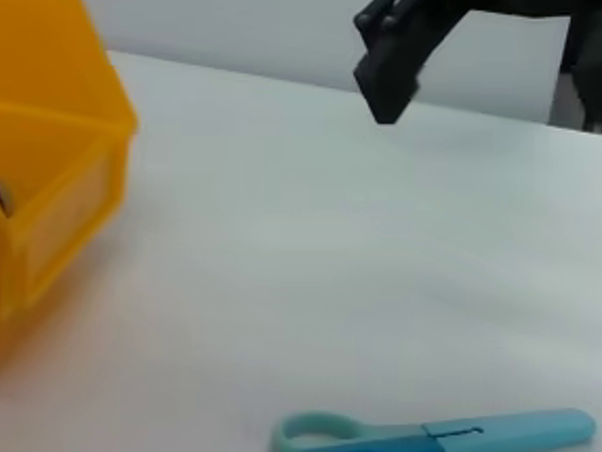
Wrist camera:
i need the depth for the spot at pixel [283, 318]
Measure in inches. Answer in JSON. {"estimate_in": 20.7}
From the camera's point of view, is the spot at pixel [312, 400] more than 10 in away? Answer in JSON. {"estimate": true}
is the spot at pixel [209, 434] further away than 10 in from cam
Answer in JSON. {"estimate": true}
